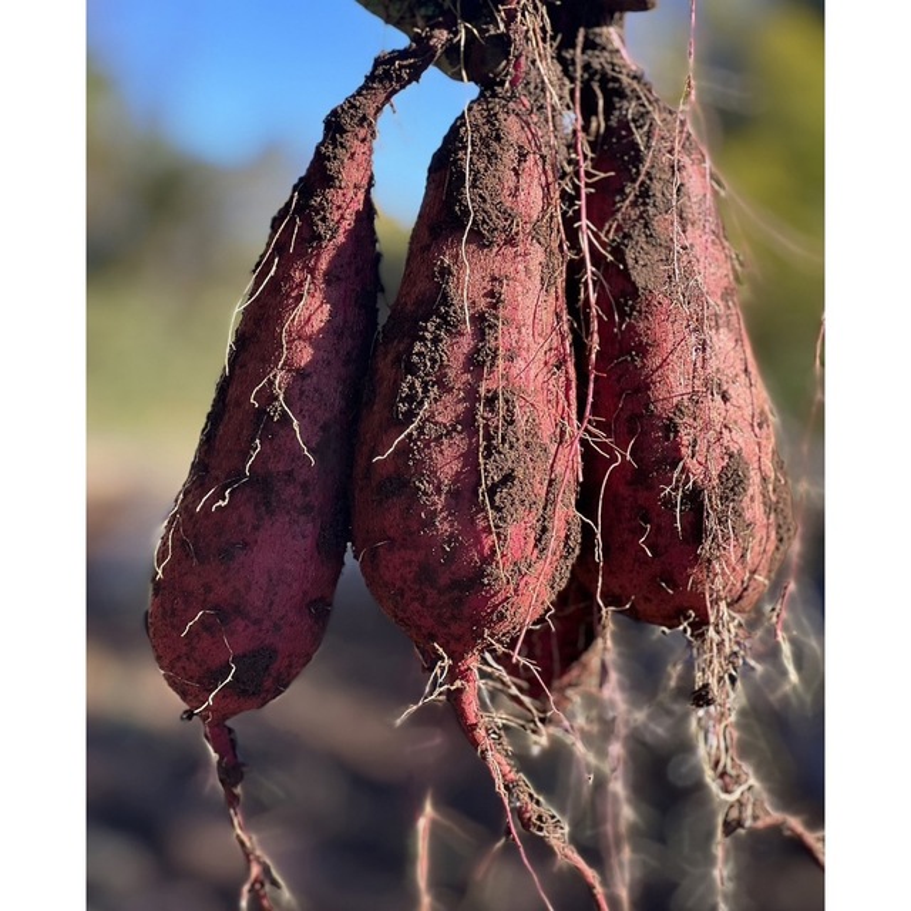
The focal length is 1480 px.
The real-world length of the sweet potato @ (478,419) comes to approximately 20.0 cm.
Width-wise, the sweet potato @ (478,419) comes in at 5.8 cm.
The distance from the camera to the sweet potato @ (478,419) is 39.8 cm.
